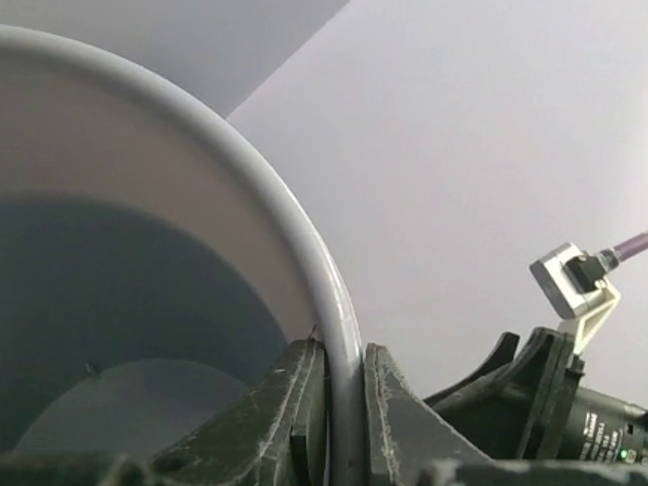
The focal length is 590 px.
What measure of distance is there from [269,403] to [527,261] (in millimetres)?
705

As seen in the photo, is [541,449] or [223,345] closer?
[223,345]

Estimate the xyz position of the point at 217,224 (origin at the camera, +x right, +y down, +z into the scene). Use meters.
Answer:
(-0.034, -0.006, 0.189)

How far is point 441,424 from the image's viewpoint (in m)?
0.087

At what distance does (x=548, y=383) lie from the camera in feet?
0.905

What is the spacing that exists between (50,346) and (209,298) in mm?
72

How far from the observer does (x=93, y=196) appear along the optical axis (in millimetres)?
204

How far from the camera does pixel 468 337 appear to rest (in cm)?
76.1

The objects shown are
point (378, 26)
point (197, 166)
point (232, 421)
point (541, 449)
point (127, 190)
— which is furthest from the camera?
point (378, 26)

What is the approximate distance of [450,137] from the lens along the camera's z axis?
2.586 feet

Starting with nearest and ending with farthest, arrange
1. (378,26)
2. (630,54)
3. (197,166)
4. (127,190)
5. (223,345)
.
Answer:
(197,166), (127,190), (223,345), (630,54), (378,26)

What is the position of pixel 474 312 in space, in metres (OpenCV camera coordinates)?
(0.199, 0.092, 0.761)

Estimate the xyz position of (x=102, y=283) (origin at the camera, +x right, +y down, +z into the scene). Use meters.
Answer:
(-0.083, 0.016, 0.224)

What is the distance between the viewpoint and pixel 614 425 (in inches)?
11.90

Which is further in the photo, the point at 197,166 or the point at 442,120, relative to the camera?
the point at 442,120

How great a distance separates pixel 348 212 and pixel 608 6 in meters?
0.428

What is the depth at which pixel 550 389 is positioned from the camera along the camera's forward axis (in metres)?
0.274

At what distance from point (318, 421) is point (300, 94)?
2.575ft

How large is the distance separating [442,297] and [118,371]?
58.8 cm

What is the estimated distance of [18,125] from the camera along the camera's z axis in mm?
184

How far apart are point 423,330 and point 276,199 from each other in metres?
0.664

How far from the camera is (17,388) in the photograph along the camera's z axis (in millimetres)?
233

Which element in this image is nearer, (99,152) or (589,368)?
(99,152)
